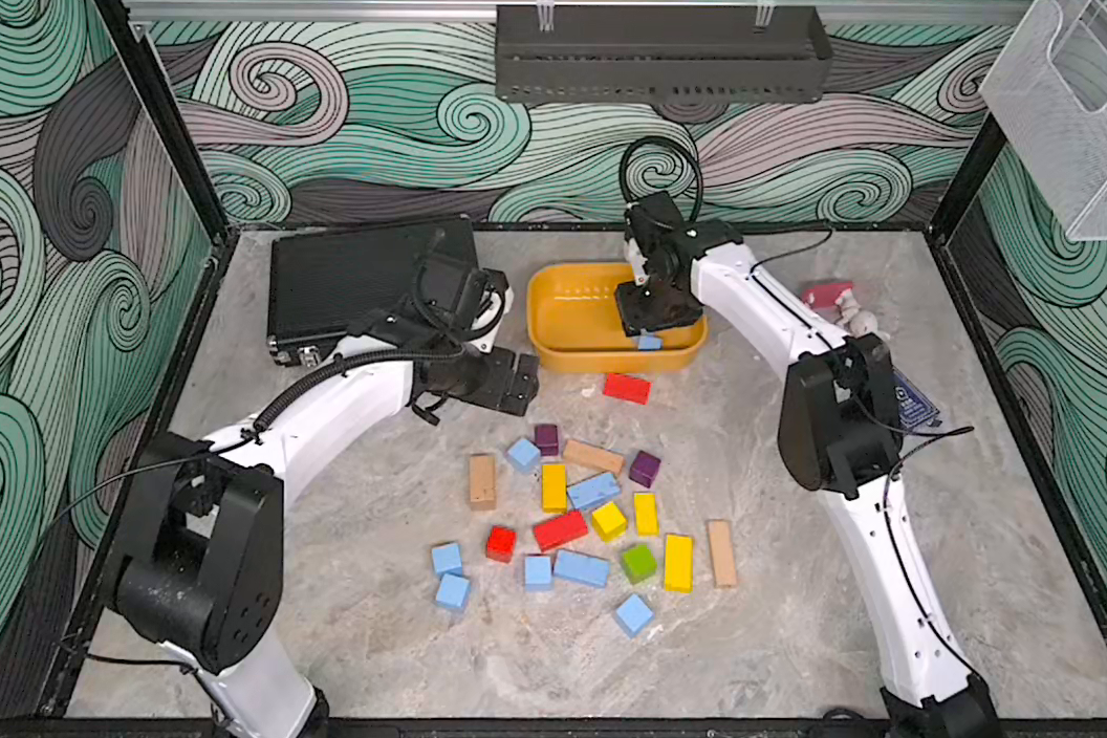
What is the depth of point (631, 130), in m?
1.15
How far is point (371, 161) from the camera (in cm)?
119.4
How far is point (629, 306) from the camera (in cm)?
101.8
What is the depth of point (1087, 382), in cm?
96.0
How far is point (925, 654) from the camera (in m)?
0.66
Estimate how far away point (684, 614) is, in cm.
85.0
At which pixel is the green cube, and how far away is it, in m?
(638, 563), 0.871 m
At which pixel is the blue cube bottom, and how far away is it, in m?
(633, 616), 0.824 m
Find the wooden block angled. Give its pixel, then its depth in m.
(574, 451), 0.976 m
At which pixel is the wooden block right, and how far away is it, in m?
(723, 543), 0.891 m
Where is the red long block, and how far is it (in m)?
(568, 526), 0.911 m
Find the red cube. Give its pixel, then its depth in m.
(500, 543), 0.883 m
